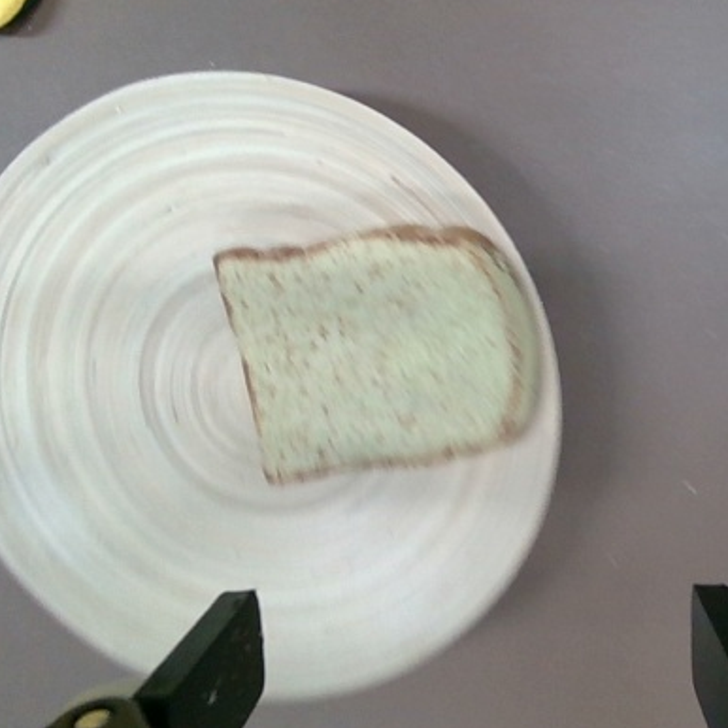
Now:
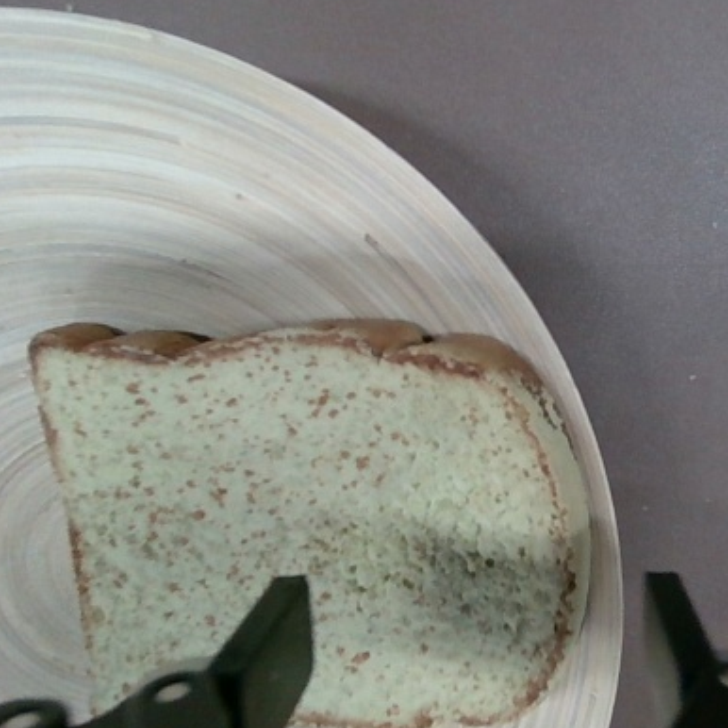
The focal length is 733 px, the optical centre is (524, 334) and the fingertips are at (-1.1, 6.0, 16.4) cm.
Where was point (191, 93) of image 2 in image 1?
[289, 107]
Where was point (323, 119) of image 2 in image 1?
[361, 113]
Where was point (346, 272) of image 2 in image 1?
[383, 199]
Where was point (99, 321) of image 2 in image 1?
[246, 245]
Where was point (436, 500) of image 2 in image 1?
[443, 320]
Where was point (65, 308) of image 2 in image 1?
[227, 239]
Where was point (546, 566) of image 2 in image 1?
[503, 347]
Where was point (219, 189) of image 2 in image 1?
[308, 159]
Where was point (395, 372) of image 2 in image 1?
[412, 248]
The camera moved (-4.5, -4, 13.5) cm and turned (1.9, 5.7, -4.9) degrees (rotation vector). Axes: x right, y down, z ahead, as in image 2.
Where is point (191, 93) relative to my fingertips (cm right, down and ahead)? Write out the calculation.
Same point in image 1: (289, 107)
Lens distortion: small
Corrected for the turn = (289, 107) rotated by (-1.9, -5.7, 4.9) degrees = (229, 103)
Shift in x = 229 - 191 = 38 px
Pixels from centre = 229 - 524 = -295 px
Depth = (focal length · move right - pixels from centre · move ahead) / shift = (733 · (-4.5) - (-295) · 13.5) / 38 = (-3298.5 - (-3982.5)) / 38 = 684 / 38 = 18.0 cm
Right of the camera = (x - centre x) · depth / focal length = (191 - 524) · 18.0 / 733 = -8.2 cm
Down from the camera = (y - centre y) · depth / focal length = (93 - 334) · 18.0 / 733 = -5.9 cm
Offset = (right, down, depth) - fingertips = (-8.2, -5.9, 18.0) - (-1.1, 6.0, 16.4) = (-7.1, -11.9, 1.6) cm
Between the fingers? no
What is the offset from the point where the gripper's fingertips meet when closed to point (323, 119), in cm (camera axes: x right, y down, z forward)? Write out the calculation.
Same point in image 1: (361, 113)
Lens distortion: small
Corrected for the turn = (361, 113) rotated by (-1.9, -5.7, 4.9) degrees = (304, 117)
Shift in x = 304 - 323 = -19 px
Pixels from centre = 304 - 524 = -220 px
Depth = (focal length · move right - pixels from centre · move ahead) / shift = (733 · (-4.5) - (-220) · 13.5) / (-19) = (-3298.5 - (-2970)) / (-19) = -328.5 / (-19) = 17.3 cm
Right of the camera = (x - centre x) · depth / focal length = (323 - 524) · 17.3 / 733 = -4.7 cm
Down from the camera = (y - centre y) · depth / focal length = (119 - 334) · 17.3 / 733 = -5.1 cm
Offset = (right, down, depth) - fingertips = (-4.7, -5.1, 17.3) - (-1.1, 6.0, 16.4) = (-3.6, -11.1, 0.9) cm
Between the fingers? no
